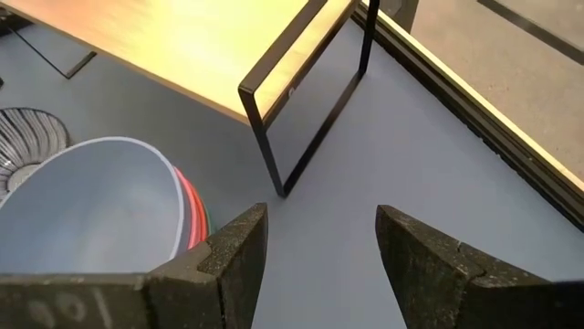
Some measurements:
The distance from the gripper fingertips to the bowl at (x=94, y=214) is what?
Distance from the claw tips to the bowl at (x=94, y=214) is estimated at 24.4 centimetres.

